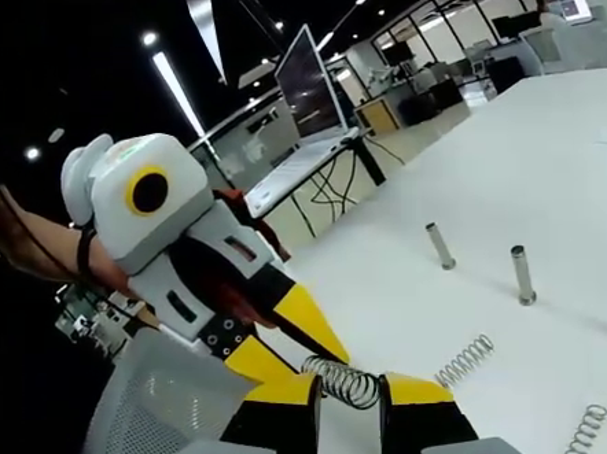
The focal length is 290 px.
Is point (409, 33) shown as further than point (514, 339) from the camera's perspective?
Yes

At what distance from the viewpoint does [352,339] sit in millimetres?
302

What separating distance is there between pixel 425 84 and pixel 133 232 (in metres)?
5.565

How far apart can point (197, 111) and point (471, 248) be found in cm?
592.3

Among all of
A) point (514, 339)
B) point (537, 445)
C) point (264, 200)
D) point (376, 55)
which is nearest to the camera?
point (537, 445)

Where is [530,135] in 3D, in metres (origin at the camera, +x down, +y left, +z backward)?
(-0.191, -0.425, -0.413)

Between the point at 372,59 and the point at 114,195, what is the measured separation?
6.529 m

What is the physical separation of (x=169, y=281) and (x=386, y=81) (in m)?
5.632

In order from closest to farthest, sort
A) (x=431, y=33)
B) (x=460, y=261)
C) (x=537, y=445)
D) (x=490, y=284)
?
1. (x=537, y=445)
2. (x=490, y=284)
3. (x=460, y=261)
4. (x=431, y=33)

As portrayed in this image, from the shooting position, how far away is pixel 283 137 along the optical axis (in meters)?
5.745

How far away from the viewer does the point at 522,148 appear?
1.300ft

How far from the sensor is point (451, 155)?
0.561 meters

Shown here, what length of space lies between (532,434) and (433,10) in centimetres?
658.2

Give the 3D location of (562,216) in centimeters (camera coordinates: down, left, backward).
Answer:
(-2.0, -28.3, -22.7)

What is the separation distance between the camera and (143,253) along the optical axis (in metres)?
0.153

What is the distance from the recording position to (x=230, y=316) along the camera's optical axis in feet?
0.467

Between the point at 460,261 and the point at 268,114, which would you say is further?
the point at 268,114

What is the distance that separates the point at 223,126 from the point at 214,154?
589mm

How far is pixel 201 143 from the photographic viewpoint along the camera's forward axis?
5.543 metres

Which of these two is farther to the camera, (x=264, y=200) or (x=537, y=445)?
(x=264, y=200)

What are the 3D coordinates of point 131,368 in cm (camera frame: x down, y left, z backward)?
(13.6, 18.2, -23.3)

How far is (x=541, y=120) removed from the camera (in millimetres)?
432

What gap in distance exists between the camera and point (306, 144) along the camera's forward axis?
0.807 meters
